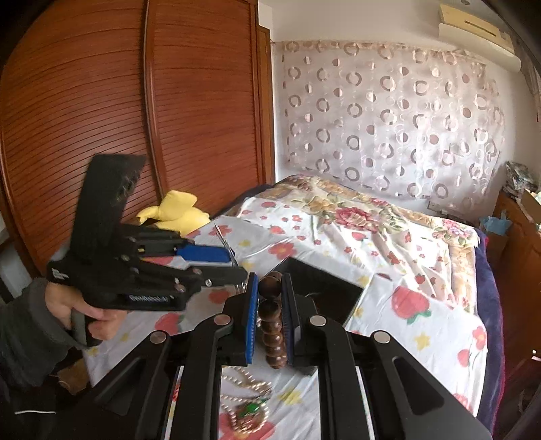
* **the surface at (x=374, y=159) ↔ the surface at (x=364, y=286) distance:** 1778 millimeters
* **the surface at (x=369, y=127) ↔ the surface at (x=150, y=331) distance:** 2040 millimeters
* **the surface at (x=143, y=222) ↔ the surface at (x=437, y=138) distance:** 2140 millimeters
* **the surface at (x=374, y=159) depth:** 1713 millimeters
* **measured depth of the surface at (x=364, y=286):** 325 millimeters
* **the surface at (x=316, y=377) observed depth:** 204 millimeters
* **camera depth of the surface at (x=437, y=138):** 1235 millimeters
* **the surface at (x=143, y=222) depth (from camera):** 683 millimeters
